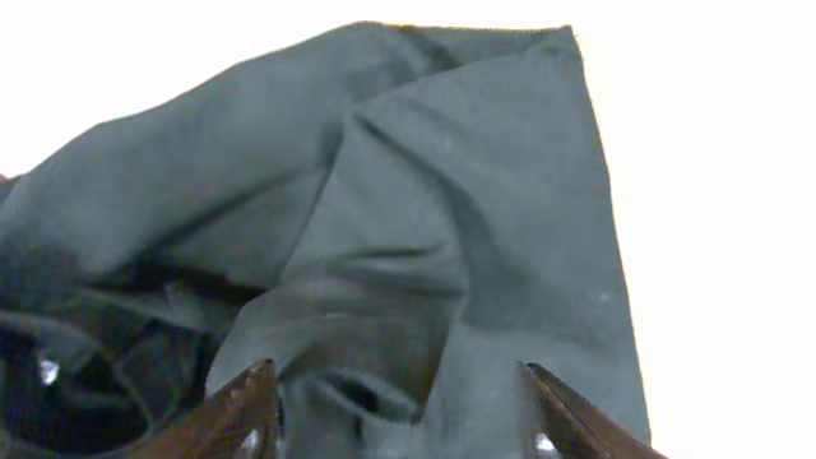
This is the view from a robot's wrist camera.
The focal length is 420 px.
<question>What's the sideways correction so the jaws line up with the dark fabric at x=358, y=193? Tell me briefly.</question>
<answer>For the dark fabric at x=358, y=193: 0.7 in left.</answer>
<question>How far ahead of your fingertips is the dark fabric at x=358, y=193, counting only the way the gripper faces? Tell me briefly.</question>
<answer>The dark fabric at x=358, y=193: 3.5 in.</answer>
